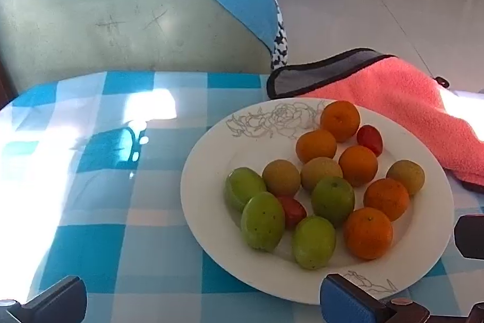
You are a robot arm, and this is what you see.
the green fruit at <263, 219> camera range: 23.8 centimetres.
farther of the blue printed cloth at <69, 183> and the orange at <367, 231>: The blue printed cloth.
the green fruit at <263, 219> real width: 2.7 centimetres.
